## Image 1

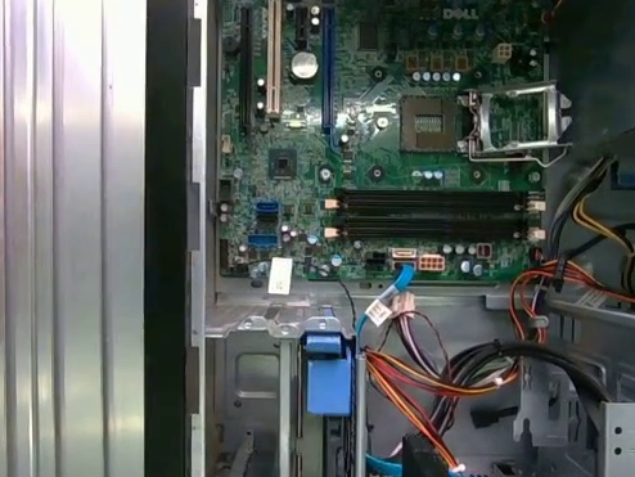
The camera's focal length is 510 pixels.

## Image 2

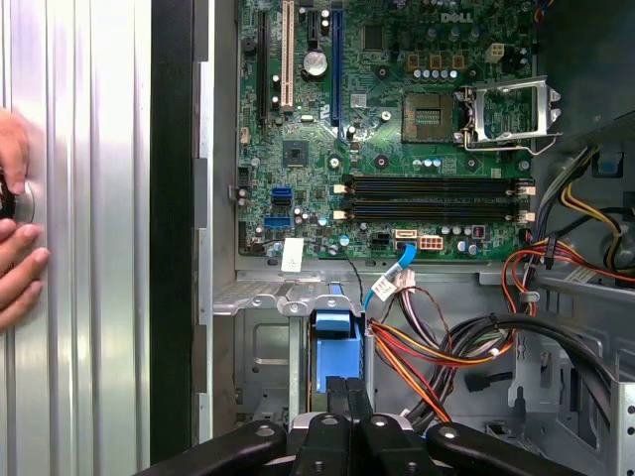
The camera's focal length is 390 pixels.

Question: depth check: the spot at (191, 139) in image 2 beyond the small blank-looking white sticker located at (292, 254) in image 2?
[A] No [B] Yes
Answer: A

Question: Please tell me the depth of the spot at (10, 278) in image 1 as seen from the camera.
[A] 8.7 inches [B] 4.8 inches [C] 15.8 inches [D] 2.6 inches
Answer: C

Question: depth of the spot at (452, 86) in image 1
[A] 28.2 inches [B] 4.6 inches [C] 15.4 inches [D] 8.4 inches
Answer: C

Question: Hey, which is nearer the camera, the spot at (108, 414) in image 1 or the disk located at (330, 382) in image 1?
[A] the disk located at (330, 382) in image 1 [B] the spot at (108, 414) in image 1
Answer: A

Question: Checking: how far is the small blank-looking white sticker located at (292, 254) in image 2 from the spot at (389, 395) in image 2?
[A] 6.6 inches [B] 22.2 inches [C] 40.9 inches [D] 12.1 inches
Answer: A

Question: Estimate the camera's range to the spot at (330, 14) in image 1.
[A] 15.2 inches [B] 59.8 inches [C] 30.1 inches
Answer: A

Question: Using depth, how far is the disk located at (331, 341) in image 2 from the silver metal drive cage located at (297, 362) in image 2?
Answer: 0.8 inches

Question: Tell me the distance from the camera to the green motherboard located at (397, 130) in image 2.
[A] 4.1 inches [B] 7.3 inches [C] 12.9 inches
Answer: C

